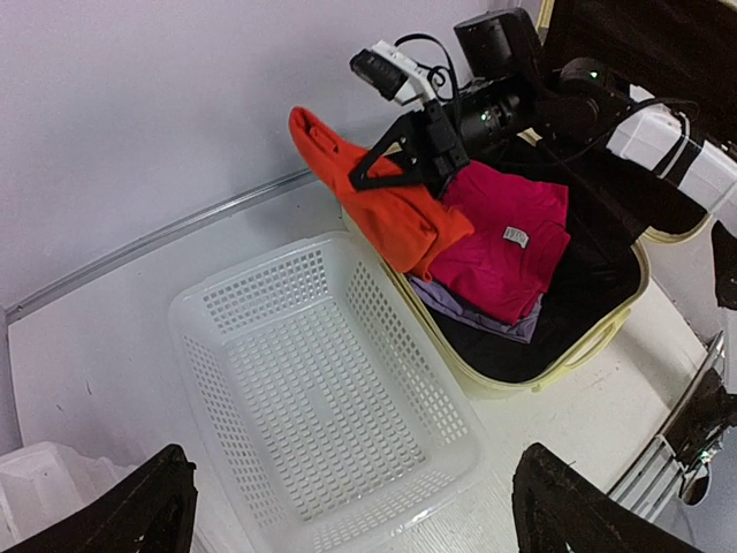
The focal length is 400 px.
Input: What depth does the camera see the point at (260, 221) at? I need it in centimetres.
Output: Roughly 64.5 centimetres from the viewpoint.
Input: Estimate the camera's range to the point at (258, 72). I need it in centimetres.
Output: Roughly 53.0 centimetres.
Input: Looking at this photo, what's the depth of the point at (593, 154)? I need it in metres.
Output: Somewhere near 0.573 metres.
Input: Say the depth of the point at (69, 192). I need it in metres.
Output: Approximately 0.484 metres.
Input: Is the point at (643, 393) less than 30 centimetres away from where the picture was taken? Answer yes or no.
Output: no
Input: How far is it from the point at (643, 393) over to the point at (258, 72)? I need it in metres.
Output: That's roughly 0.790 metres.
